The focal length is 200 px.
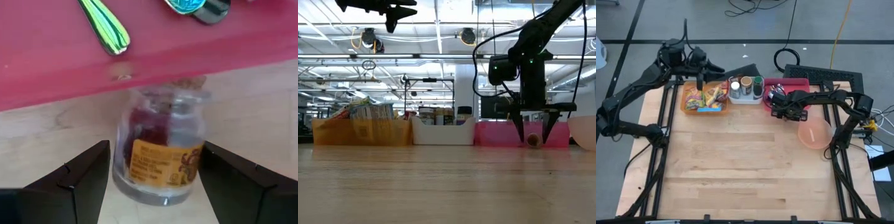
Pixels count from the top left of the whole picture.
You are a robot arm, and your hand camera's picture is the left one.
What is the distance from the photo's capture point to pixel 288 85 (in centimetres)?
12.6

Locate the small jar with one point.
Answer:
(159, 152)

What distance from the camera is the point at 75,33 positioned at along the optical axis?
0.358 feet

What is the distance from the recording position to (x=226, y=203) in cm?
7.9

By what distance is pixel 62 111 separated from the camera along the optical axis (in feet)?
0.393

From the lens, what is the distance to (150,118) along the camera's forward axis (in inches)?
3.28

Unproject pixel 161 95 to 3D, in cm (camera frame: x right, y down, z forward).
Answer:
(0.5, -0.7, 8.3)

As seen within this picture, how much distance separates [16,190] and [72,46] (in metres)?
0.095

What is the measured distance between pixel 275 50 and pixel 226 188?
87mm

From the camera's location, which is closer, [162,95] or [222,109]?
[162,95]

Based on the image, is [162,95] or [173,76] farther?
[173,76]

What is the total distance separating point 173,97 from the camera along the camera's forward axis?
0.083m

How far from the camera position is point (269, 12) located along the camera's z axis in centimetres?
11.4

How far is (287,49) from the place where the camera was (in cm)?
12.1

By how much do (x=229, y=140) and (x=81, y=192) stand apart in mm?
101

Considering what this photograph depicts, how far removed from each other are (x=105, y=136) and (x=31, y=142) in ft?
0.160

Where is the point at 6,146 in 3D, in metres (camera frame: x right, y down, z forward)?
(-0.093, 0.023, 0.123)
